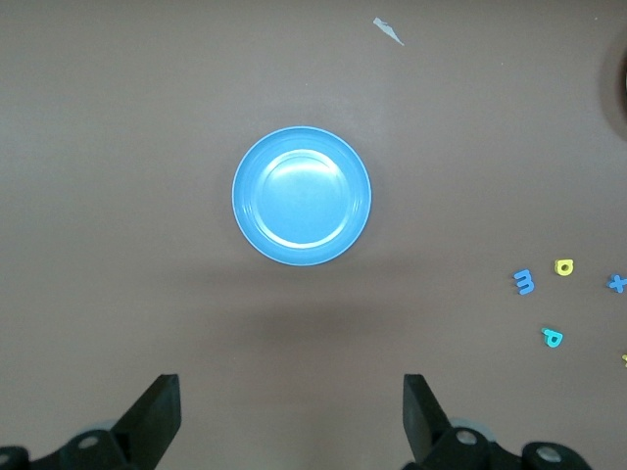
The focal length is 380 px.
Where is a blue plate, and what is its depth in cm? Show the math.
Pixel: (301, 183)
Edge pixels: (252, 147), (350, 245)
Apparent size = sqrt((350 - 252)**2 + (245 - 147)**2) = 139 px
Real size ~ 19.8 cm
Depth = focal length * real size / apparent size = 380 * 19.8 / 139 = 54.1 cm
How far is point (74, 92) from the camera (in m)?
0.54
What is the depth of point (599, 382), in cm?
61.2
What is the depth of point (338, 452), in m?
0.62
